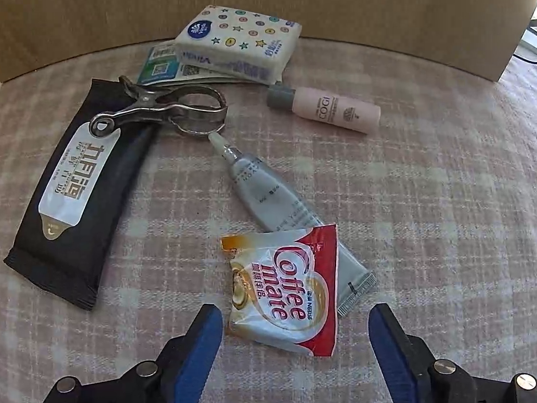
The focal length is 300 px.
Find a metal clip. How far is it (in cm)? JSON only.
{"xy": [166, 109], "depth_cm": 14.5}
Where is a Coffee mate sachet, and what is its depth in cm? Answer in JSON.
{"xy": [284, 290], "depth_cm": 13.4}
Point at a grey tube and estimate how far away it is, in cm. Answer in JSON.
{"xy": [272, 201], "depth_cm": 15.0}
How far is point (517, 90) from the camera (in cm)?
23.5
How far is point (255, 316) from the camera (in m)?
0.128
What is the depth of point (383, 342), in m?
0.093
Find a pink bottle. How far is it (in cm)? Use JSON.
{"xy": [330, 109], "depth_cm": 16.5}
